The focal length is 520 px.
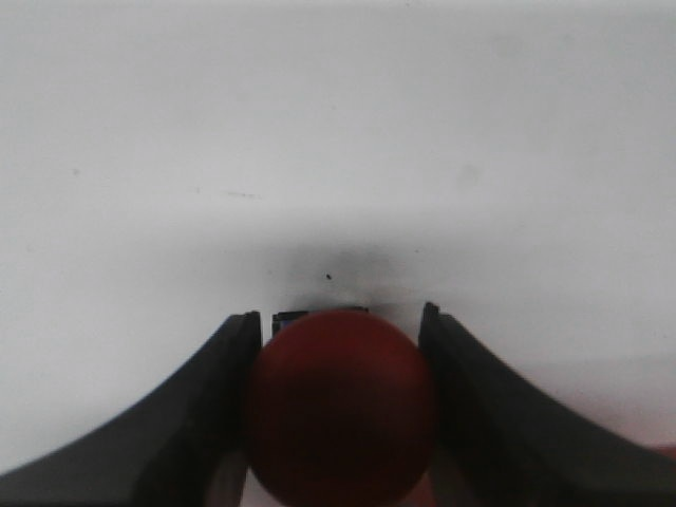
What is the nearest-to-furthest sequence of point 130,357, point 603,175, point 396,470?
point 396,470 → point 130,357 → point 603,175

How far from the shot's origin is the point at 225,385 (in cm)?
9.4

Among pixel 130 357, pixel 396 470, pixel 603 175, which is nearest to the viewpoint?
pixel 396 470

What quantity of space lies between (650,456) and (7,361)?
0.18m

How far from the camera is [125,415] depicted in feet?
0.25

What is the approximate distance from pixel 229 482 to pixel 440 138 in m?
0.14

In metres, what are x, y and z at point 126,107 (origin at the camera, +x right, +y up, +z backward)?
(-0.074, 0.043, -0.182)

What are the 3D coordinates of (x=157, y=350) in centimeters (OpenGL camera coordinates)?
(-6.0, -4.0, -17.2)

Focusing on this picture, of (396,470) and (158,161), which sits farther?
(158,161)

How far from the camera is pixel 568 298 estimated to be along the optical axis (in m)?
0.19

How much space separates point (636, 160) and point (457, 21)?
85 millimetres

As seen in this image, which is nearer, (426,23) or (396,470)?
(396,470)

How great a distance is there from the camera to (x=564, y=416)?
0.07m

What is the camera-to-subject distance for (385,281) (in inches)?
7.16

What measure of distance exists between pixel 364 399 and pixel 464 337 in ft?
0.08

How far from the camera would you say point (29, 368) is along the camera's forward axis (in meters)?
0.17

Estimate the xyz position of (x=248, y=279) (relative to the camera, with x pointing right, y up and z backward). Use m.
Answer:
(-0.031, -0.017, -0.177)

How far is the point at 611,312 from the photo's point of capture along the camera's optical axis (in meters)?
0.19

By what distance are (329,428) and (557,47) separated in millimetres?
172

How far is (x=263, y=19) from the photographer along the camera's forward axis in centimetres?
19.1

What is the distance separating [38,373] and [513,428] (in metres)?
0.15

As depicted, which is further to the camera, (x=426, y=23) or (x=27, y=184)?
(x=426, y=23)

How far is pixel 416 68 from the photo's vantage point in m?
0.19
